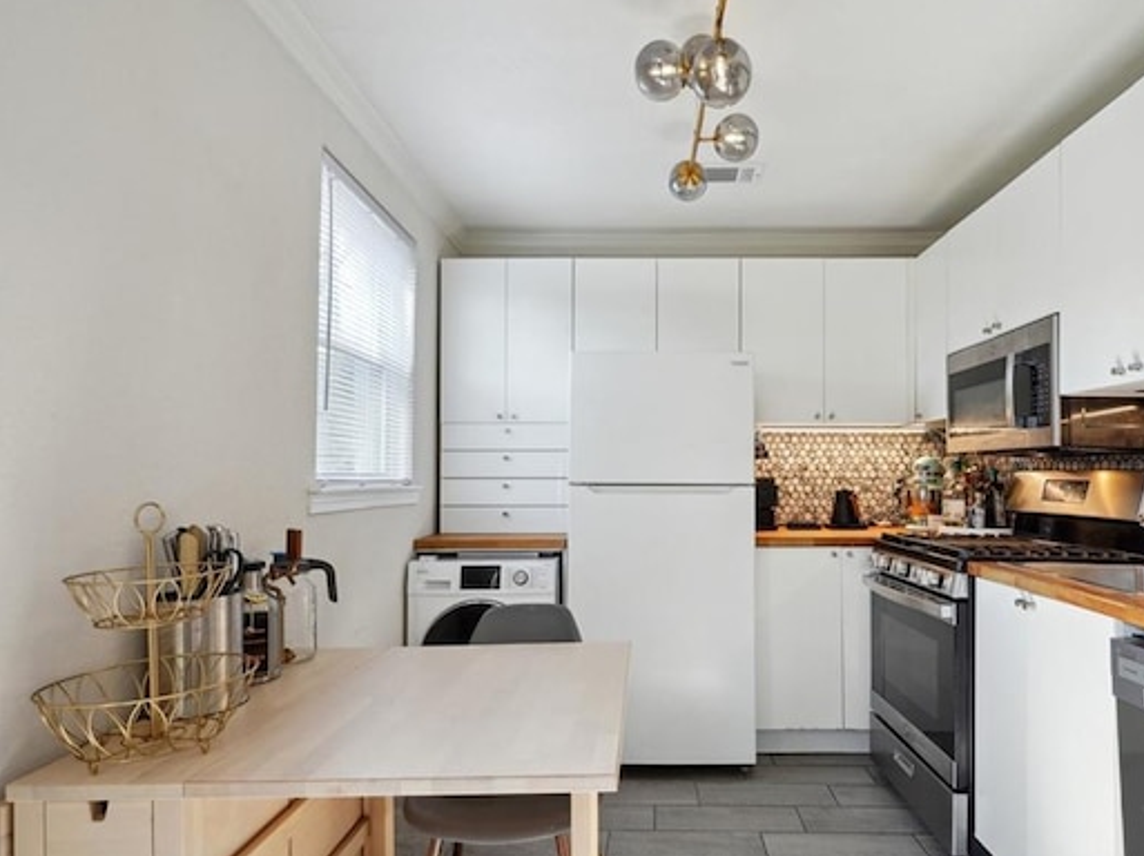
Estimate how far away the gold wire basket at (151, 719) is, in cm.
130.6
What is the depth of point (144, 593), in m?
1.355
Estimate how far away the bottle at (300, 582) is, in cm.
200.4
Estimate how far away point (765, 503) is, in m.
3.758
